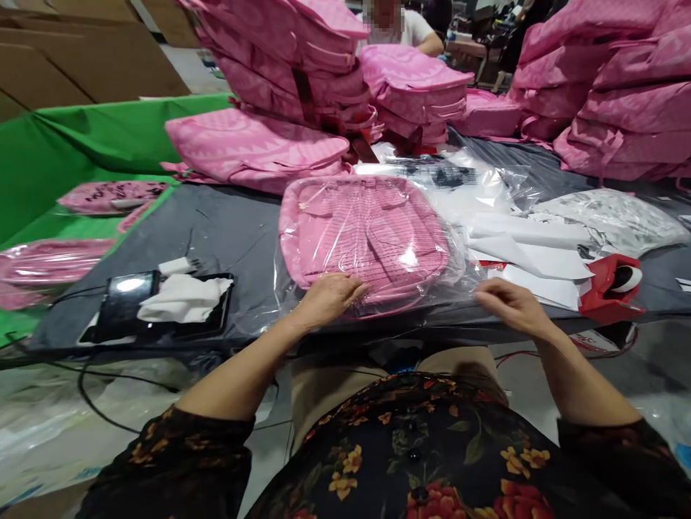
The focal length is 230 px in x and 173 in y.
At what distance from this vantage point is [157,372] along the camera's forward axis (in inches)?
27.98

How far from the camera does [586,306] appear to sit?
0.388 meters

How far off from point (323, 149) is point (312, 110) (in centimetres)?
13.9

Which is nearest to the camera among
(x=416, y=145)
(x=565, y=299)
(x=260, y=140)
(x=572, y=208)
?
(x=565, y=299)

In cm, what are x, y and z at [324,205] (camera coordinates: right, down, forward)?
(-4.4, -17.6, 59.6)

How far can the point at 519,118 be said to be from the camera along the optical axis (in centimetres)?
88.9

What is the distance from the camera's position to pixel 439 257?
0.404 meters

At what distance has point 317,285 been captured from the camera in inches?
14.44

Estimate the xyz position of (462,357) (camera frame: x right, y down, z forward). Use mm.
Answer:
(262, 301, 462)

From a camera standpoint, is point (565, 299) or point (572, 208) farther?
point (572, 208)

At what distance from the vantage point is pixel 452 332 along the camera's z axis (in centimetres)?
45.0

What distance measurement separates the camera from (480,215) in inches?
24.69

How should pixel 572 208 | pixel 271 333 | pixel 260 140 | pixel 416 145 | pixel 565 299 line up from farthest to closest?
pixel 416 145 → pixel 260 140 → pixel 572 208 → pixel 565 299 → pixel 271 333

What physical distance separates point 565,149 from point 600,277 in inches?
34.30

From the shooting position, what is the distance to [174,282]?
1.809ft

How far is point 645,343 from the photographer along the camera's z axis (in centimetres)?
87.2

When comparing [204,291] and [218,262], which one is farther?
[218,262]

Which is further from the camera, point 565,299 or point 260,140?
point 260,140

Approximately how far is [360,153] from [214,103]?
3.681ft

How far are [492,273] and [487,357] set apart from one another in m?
0.263

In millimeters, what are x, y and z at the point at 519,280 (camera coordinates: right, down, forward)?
(411, 69, 451)

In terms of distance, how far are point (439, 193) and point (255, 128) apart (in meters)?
0.628

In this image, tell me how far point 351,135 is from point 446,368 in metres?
1.006
